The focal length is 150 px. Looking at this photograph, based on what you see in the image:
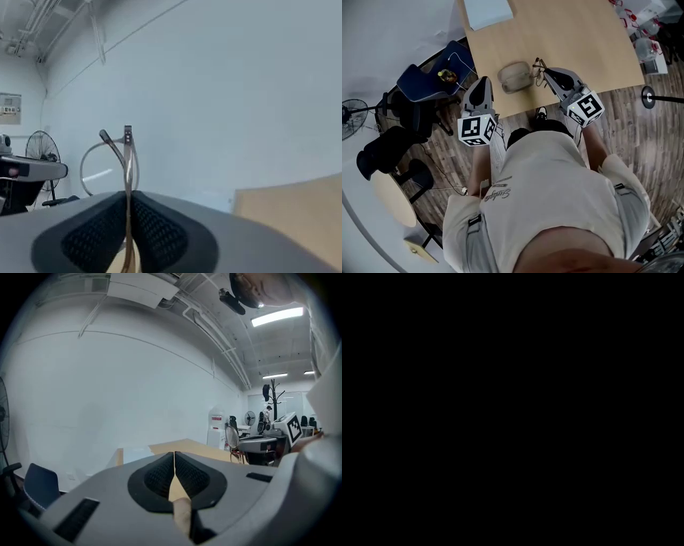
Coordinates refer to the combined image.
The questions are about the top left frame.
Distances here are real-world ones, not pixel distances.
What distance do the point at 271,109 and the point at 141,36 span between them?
3.844ft

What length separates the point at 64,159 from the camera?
1.845 m

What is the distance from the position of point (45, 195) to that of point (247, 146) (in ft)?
9.139

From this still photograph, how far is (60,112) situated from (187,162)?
2.021 metres

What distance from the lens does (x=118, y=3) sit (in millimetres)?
1281

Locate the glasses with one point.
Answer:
(129, 157)

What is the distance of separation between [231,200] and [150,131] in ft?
2.463

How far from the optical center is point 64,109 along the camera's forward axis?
5.894ft

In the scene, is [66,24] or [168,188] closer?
[168,188]

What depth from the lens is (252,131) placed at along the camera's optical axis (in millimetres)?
877

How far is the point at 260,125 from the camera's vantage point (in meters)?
0.855

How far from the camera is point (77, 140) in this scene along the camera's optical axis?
1.651 m

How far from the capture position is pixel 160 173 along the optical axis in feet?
3.824

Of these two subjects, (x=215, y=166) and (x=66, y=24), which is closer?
(x=215, y=166)

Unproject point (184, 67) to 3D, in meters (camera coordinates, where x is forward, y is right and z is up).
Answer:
(1.028, 0.115, 0.491)

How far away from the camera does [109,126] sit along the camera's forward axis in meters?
1.380

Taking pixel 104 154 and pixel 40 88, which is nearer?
pixel 104 154

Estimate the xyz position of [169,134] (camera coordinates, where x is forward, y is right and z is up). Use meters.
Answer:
(1.115, -0.013, 0.010)
